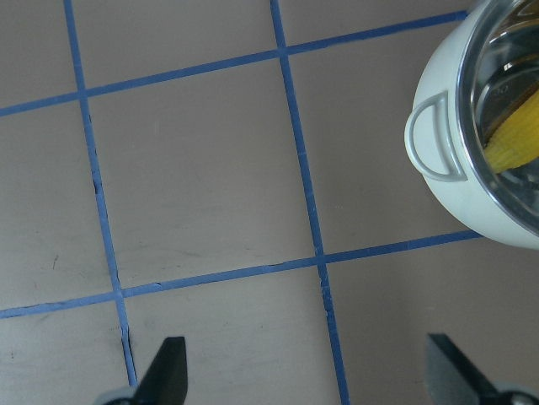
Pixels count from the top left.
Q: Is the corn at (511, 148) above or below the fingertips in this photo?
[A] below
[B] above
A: B
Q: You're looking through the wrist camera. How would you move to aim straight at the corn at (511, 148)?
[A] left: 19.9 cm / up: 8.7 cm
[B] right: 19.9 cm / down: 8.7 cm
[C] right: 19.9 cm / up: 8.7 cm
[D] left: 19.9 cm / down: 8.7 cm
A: C
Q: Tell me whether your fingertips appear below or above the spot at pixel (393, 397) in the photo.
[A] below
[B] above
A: B
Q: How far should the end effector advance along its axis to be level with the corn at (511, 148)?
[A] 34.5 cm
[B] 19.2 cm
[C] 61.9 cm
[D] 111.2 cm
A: B
